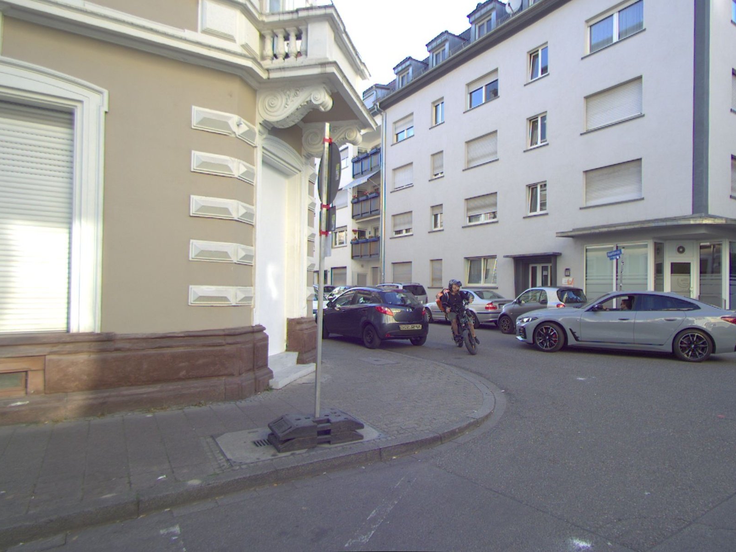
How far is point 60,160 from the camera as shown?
536cm

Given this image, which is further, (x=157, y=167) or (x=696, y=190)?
(x=696, y=190)

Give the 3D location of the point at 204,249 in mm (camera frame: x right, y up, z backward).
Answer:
(-2048, 320, -5795)

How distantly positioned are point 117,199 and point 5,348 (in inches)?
72.9

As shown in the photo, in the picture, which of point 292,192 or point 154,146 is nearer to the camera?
point 154,146

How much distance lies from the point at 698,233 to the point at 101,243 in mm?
16476

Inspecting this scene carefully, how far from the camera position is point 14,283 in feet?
16.9

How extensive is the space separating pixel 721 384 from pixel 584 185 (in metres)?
11.3

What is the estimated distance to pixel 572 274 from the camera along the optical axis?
16835mm

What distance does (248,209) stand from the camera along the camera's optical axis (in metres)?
6.30

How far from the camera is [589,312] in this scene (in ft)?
33.0

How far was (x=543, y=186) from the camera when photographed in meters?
18.0

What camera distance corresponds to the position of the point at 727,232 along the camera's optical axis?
1409 cm

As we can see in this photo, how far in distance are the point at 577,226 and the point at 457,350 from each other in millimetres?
8114

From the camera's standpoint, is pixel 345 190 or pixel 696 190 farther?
pixel 345 190

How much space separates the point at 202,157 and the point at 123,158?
864 millimetres

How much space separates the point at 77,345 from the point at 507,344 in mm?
9004

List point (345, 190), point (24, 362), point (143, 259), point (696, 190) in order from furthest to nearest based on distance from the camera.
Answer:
point (345, 190)
point (696, 190)
point (143, 259)
point (24, 362)

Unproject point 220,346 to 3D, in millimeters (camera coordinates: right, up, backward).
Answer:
(-1863, -862, -5843)

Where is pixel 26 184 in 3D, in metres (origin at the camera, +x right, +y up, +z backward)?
(-3.75, 0.97, -5.20)

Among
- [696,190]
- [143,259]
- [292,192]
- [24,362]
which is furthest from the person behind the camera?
[696,190]

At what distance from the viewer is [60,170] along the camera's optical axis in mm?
5358

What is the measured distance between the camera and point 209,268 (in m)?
5.91
